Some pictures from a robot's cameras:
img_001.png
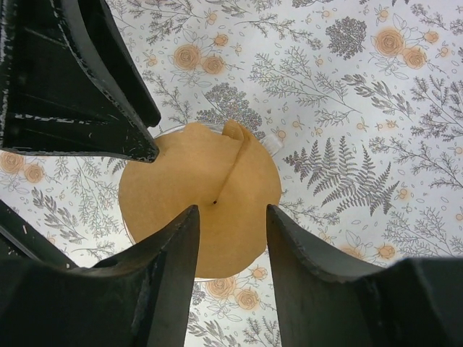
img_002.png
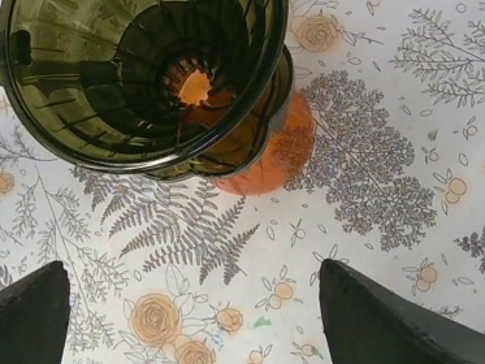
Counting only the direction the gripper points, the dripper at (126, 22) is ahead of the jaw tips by 5 in.
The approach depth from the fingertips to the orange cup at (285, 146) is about 7 in.
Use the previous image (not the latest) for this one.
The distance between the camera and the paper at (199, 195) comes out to 7 in.
